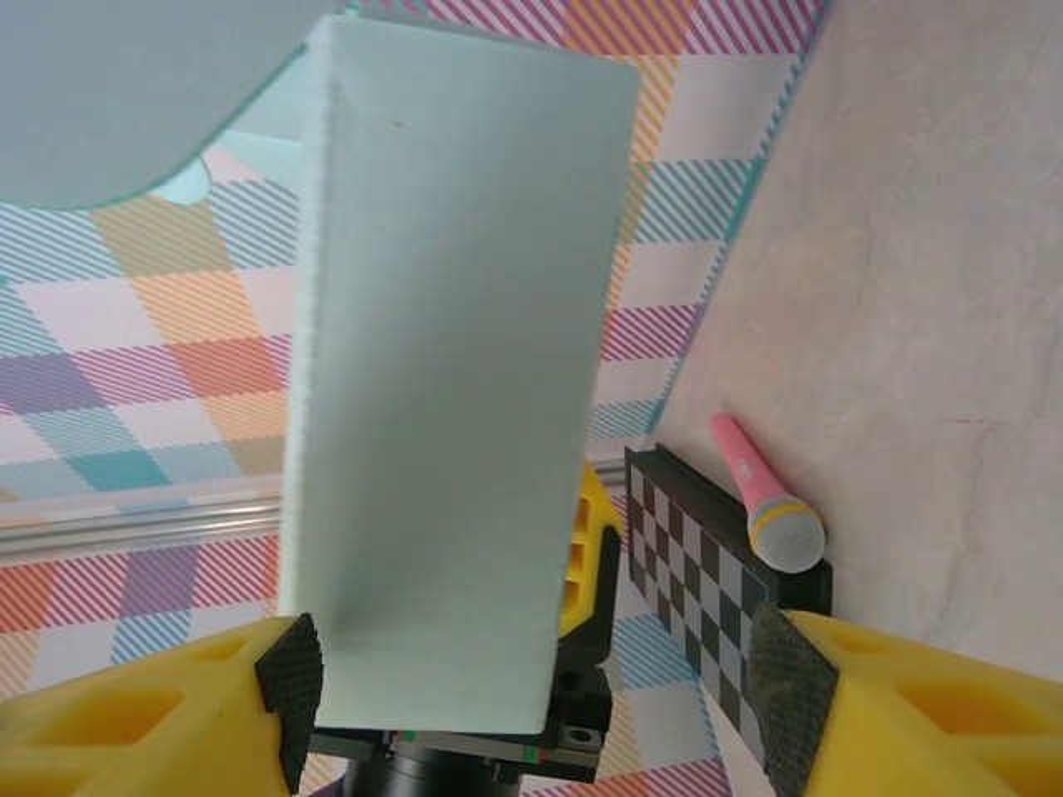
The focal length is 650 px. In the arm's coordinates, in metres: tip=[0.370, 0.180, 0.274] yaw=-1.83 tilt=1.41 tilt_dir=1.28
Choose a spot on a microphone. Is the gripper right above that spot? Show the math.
Microphone: at (768, 493)
Going straight down, the gripper lands: right of the image
Error right in the image ≈ -0.318 m
Error up in the image ≈ -0.203 m
Image right, in the arm's axes = (cos(yaw), sin(yaw)) = (cos(-1.83), sin(-1.83)) = (-0.256, -0.967)
Image up, in the arm's axes = (-sin(yaw), cos(yaw)) = (0.967, -0.256)
Move = error right * image right + error up * image up = -0.318 * (-0.256, -0.967) + (-0.203) * (0.967, -0.256) = (-0.115, 0.359) m
Goal = tip + move = (0.370, 0.180) + (-0.115, 0.359) = (0.255, 0.539) m
Distance to move = sqrt((-0.115)^2 + 0.359^2) = 0.377 m
Lined up (within 0.02 m)? 0.377 >= 0.02, so no
